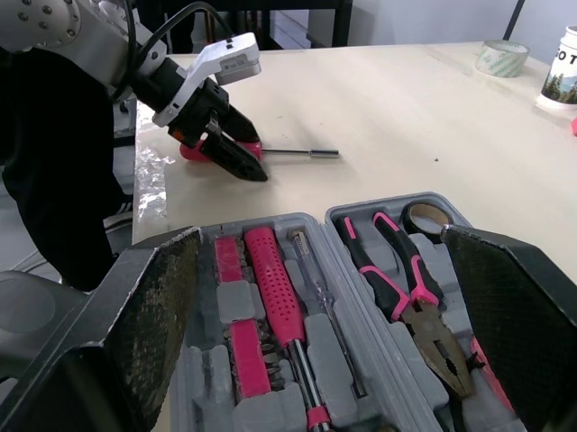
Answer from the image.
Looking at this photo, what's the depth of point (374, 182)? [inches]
14.1 in

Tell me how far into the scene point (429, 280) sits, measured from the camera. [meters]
0.244 m

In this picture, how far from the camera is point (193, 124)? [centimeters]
32.8 cm

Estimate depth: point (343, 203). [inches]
13.0 in

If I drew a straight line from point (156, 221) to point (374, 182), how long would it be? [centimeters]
21.4 cm

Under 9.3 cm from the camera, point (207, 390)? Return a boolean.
false

